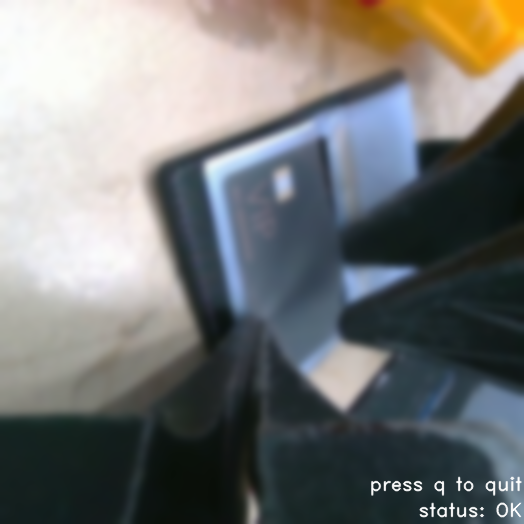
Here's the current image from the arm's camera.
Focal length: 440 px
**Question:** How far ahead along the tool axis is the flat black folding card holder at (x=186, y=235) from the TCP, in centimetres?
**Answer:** About 0.9 cm, forward only.

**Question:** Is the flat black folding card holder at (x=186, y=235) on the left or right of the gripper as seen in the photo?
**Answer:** Confirmed: left.

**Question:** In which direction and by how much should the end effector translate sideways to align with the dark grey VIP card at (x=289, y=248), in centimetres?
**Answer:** Maybe 1.2 cm to the right.

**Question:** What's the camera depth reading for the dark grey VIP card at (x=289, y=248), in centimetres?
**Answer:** 16.2 cm from the camera.

